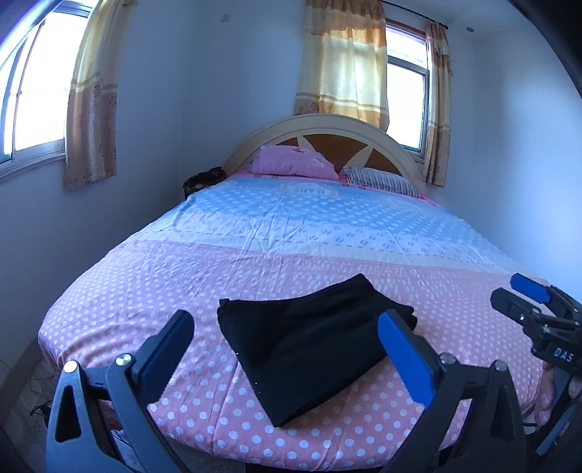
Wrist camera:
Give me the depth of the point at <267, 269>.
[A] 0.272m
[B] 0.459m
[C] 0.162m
[B] 0.459m
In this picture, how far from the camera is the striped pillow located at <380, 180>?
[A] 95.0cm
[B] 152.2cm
[B] 152.2cm
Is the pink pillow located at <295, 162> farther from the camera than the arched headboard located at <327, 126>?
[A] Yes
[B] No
[B] No
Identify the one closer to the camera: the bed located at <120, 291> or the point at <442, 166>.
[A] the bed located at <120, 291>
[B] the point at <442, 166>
[A] the bed located at <120, 291>
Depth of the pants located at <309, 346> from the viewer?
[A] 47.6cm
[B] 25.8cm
[B] 25.8cm
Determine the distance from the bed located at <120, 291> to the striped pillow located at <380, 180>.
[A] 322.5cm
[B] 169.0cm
[B] 169.0cm
